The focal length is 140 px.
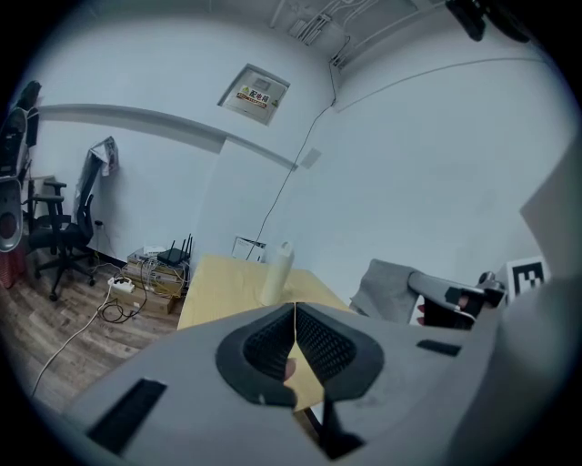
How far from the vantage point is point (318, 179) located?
1001 mm

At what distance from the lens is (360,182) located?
67.2 centimetres

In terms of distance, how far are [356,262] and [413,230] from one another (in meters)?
0.277

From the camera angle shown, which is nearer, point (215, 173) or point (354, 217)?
point (354, 217)

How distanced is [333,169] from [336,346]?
1.008 metres

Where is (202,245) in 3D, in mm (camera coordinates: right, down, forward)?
(-764, 106, 1053)

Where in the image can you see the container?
[275, 270]

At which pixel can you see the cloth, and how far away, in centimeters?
(388, 289), 17.6 centimeters

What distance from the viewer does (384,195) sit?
54.4 cm

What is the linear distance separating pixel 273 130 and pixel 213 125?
0.486 metres

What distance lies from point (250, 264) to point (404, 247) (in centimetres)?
65.7

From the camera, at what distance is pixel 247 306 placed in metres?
0.359

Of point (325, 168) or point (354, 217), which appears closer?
point (354, 217)

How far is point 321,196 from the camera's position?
925 millimetres

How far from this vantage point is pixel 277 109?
3.123ft

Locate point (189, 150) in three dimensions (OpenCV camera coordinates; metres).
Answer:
(-0.849, -0.688, 0.885)

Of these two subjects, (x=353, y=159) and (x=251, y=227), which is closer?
(x=353, y=159)

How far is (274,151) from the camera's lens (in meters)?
1.050

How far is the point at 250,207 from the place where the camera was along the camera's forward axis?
1.145 meters
